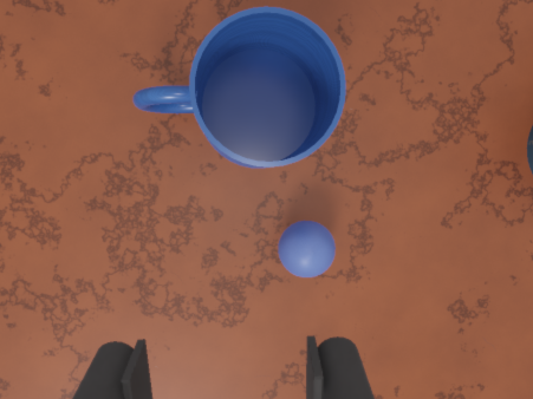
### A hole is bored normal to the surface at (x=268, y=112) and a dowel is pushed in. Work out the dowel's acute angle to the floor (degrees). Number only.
90

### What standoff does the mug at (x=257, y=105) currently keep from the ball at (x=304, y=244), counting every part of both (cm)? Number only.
4.1

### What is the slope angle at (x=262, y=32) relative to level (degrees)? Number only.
90

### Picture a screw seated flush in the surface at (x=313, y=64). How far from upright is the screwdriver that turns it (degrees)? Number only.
90

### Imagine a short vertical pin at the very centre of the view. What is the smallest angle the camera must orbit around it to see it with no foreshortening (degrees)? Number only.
84

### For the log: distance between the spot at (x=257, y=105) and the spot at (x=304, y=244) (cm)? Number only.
10.5

